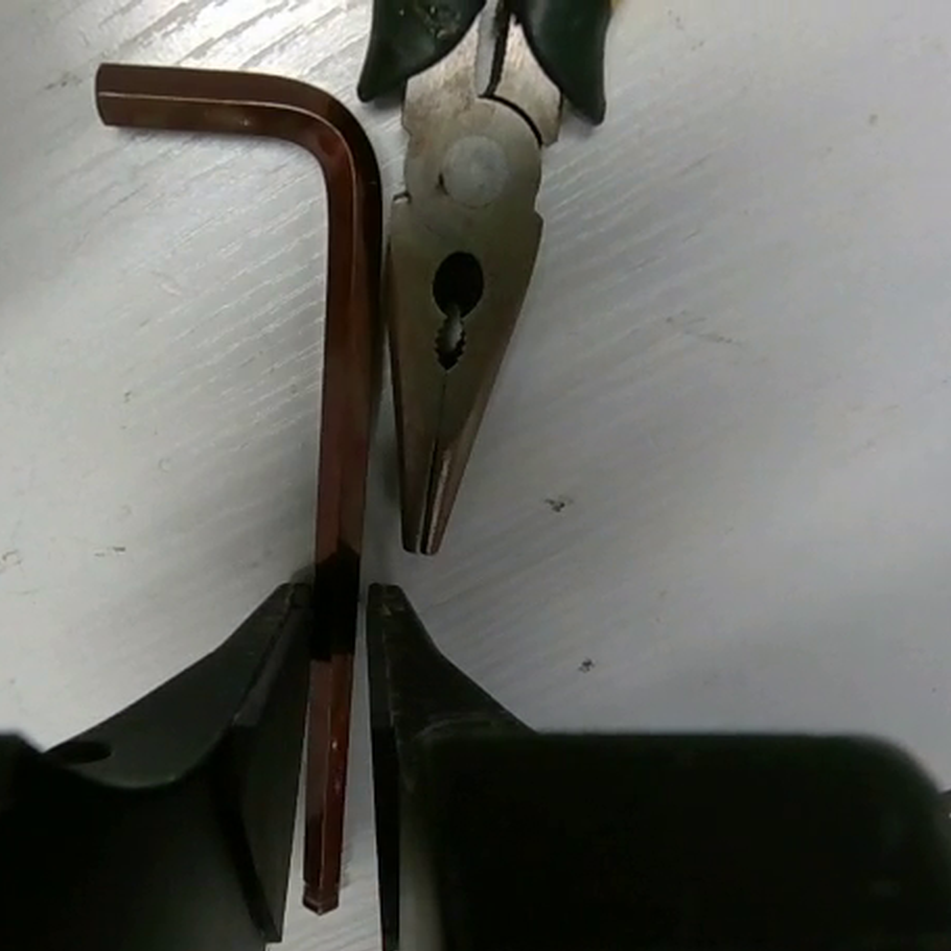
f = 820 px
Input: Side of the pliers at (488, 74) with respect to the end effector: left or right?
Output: right
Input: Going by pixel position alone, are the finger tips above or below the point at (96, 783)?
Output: above
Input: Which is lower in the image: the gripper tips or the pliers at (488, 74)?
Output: the gripper tips
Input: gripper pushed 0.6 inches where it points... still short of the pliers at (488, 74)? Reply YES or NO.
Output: YES
